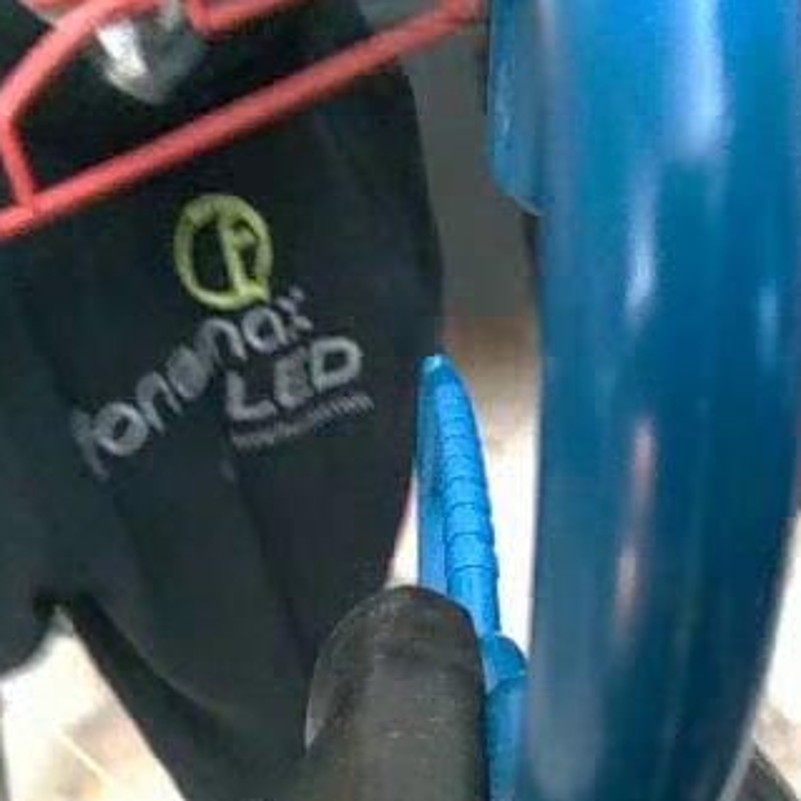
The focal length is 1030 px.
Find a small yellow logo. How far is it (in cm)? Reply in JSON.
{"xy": [224, 237], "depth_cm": 48.1}
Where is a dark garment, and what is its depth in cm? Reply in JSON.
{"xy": [129, 418], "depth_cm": 48.6}
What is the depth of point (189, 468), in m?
0.53
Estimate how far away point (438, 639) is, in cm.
7.9
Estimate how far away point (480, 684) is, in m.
0.08
